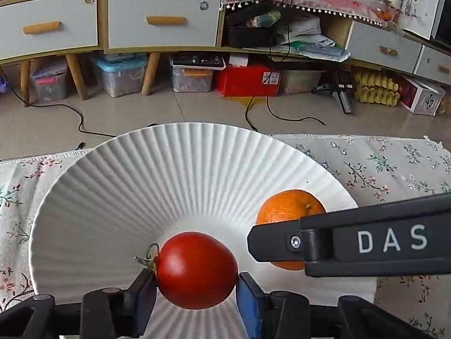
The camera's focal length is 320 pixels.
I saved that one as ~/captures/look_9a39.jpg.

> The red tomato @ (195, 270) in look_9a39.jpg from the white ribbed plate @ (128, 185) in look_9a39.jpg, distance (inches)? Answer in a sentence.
The actual distance between the red tomato @ (195, 270) in look_9a39.jpg and the white ribbed plate @ (128, 185) in look_9a39.jpg is close to 4.3 inches.
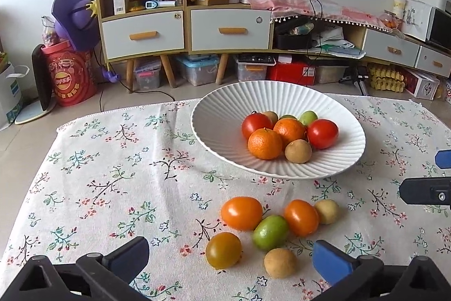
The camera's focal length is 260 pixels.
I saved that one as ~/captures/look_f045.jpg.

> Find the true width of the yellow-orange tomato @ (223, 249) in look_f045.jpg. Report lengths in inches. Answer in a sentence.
Measured across, the yellow-orange tomato @ (223, 249) in look_f045.jpg comes to 1.2 inches.
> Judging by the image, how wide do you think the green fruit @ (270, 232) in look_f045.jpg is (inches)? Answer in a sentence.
The green fruit @ (270, 232) in look_f045.jpg is approximately 1.3 inches in width.
